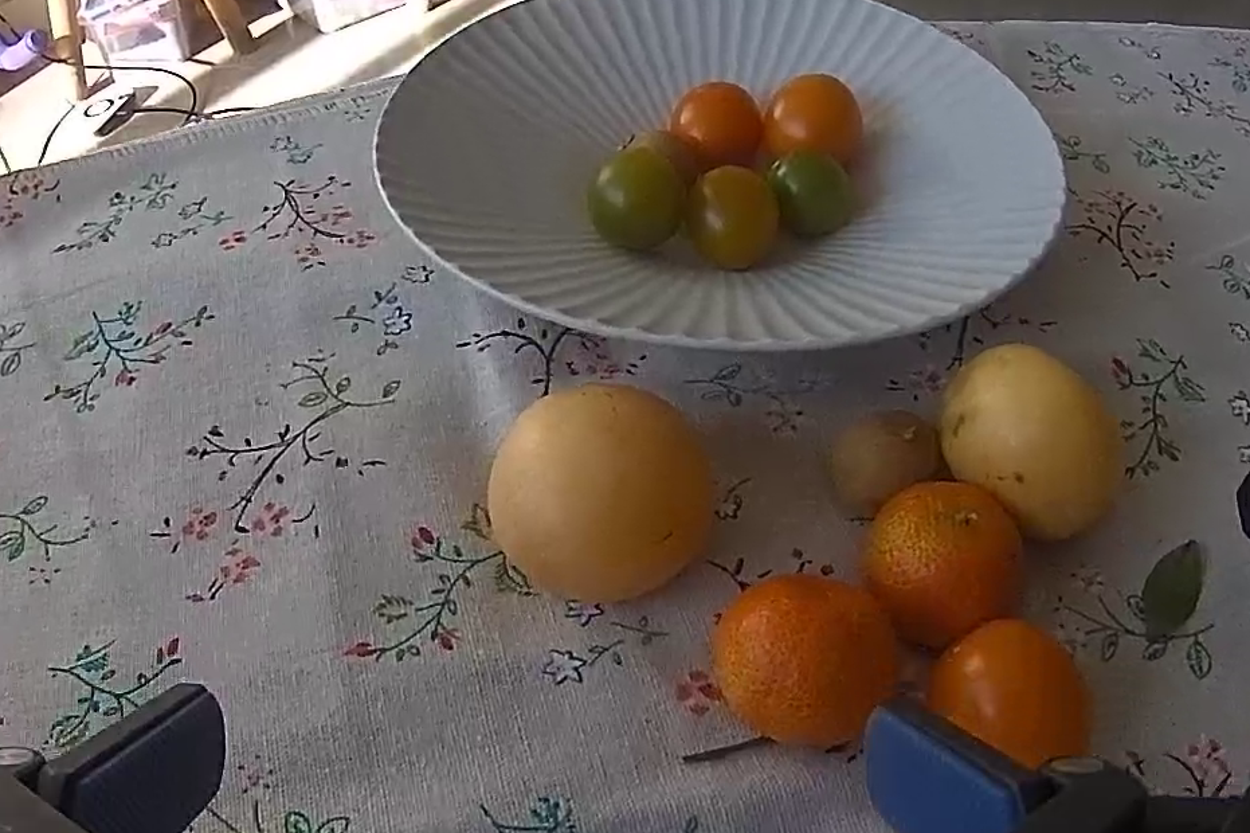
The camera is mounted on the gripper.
If the small brown kiwi near <885, 461> slid sideways at a constant speed, which way, right or left, would get it out of the photo later?
left
Is less or more of the pale yellow fruit near <1033, 441> found on the photo's left half than on its right half?
less
Which side edge of the image is the floral cloth near <147, 411> not close to, left or right?
right
